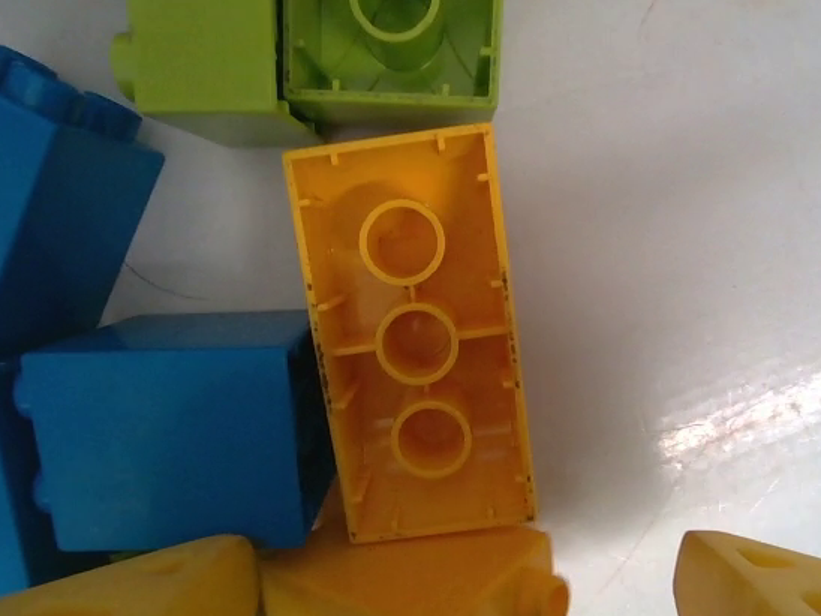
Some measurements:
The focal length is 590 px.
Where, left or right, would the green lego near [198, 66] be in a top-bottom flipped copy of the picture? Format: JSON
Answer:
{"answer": "left"}
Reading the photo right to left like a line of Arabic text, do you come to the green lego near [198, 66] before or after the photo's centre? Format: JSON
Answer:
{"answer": "after"}
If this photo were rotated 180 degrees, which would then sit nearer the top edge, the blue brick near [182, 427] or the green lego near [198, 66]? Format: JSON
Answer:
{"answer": "the blue brick"}
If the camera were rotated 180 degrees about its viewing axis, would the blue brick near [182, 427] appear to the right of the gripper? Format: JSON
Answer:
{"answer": "yes"}
